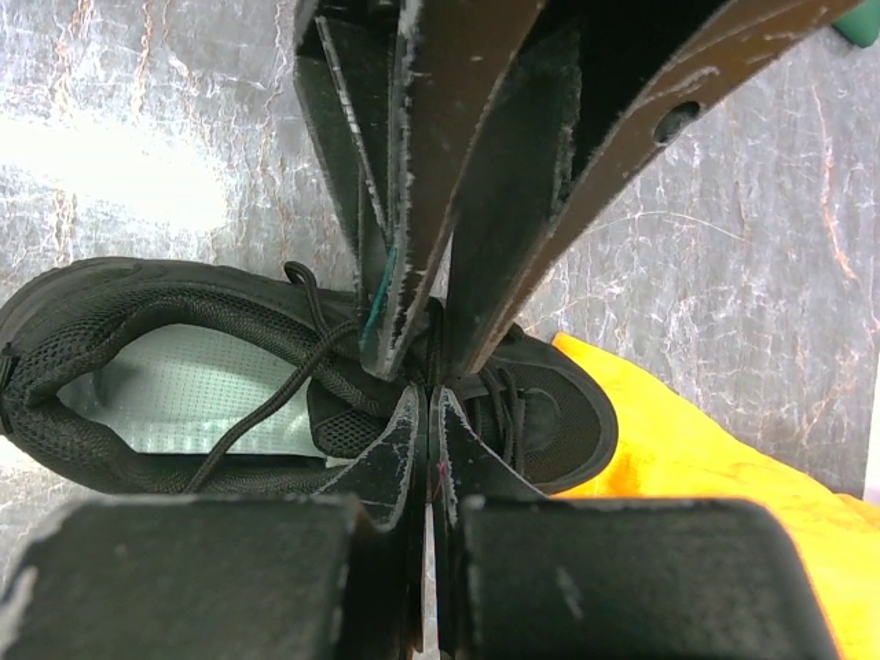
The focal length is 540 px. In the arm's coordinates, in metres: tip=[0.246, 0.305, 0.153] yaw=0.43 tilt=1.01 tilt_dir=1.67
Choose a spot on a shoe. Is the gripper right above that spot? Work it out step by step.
Shoe: pixel (135, 360)
Where the gripper would land: (306, 388)
Offset right in the picture ≈ -0.075 m
Offset up in the picture ≈ 0.014 m
Picture right, in the arm's axes = (cos(yaw), sin(yaw)) = (cos(0.43), sin(0.43)) = (0.909, 0.417)
Picture up, in the arm's axes = (-sin(yaw), cos(yaw)) = (-0.417, 0.909)
Move = offset right · picture right + offset up · picture up = -0.075 · (0.909, 0.417) + 0.014 · (-0.417, 0.909) = (-0.074, -0.019) m
New position = tip + move = (0.246, 0.305) + (-0.074, -0.019) = (0.172, 0.286) m
Distance to move = √((-0.074)² + (-0.019)²) = 0.076 m
Lined up (within 0.02 m)? 0.076 ≥ 0.02, so no
